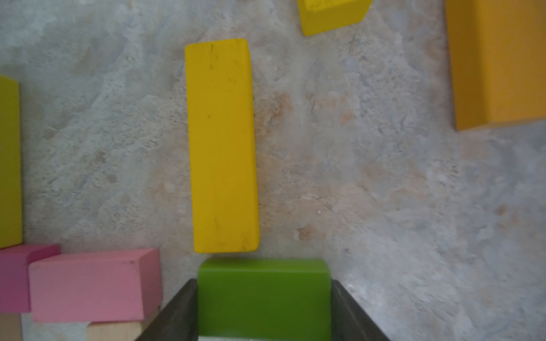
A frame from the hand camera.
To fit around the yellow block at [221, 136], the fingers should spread 1.1 inches.
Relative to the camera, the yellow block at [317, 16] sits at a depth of 3.1 inches.
